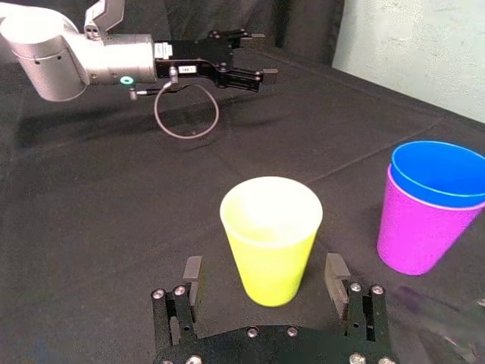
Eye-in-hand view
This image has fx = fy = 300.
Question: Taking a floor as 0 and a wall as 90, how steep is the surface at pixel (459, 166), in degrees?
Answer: 84 deg

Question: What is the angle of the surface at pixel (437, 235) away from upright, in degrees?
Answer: 6 deg

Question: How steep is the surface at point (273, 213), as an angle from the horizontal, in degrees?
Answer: 69 deg

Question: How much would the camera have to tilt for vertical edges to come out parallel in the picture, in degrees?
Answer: 38 deg

